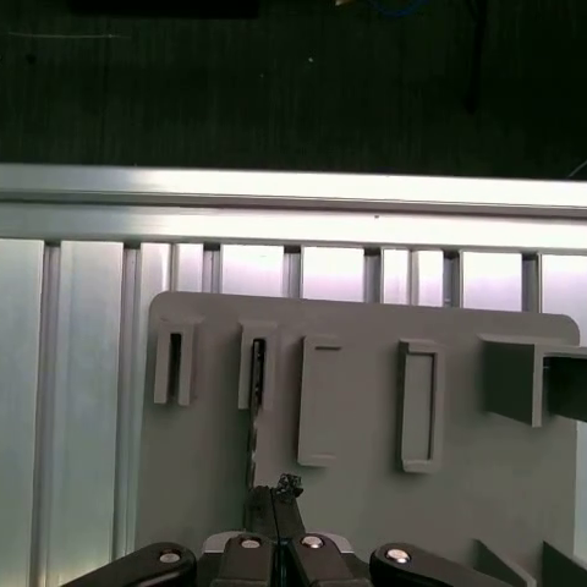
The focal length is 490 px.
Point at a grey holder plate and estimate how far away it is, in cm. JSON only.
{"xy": [380, 391], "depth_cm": 22.9}
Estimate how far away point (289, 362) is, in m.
0.23
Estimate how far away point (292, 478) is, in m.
0.17
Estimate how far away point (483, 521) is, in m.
0.23
